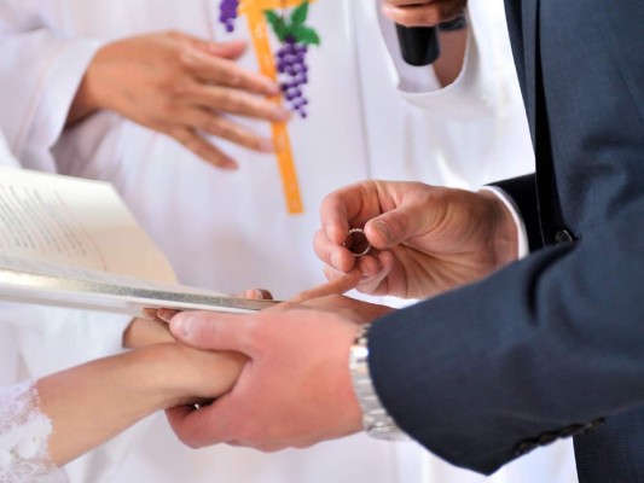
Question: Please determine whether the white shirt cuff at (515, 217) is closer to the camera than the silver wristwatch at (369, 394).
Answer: No.

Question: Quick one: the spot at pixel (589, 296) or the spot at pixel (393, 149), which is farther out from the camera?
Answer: The spot at pixel (393, 149).

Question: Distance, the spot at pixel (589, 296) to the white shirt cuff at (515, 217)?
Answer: Around 11.5in.

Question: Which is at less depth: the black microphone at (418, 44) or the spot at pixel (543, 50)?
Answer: The spot at pixel (543, 50).

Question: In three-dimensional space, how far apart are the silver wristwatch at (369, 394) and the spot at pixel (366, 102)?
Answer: Around 20.5in.

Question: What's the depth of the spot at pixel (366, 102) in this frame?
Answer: Around 53.5in.

